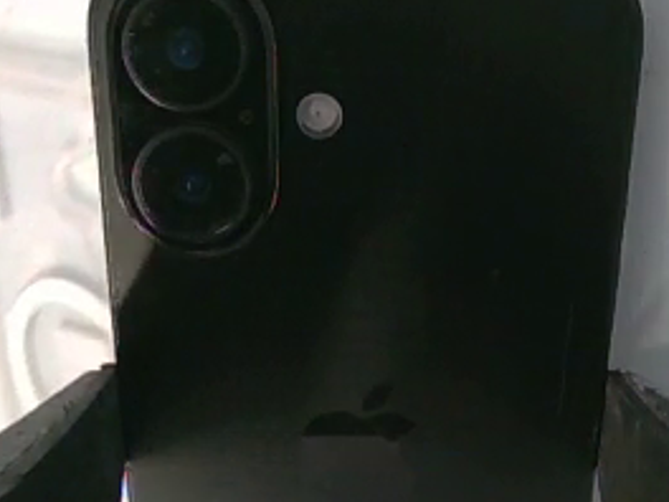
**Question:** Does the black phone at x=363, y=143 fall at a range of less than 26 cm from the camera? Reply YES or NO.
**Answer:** YES

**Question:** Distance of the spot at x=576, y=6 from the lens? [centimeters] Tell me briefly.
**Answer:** About 12.0 cm.

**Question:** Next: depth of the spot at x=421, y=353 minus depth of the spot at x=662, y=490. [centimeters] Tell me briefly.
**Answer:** It's 2.4 cm farther away.

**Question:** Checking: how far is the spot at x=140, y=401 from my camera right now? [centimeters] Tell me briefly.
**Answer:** That's 14.4 cm.

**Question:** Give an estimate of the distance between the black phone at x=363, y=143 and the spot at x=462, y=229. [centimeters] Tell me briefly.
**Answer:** Approximately 1.7 cm.

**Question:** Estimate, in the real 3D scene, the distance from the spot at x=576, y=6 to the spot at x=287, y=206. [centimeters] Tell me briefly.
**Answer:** Around 4.4 cm.

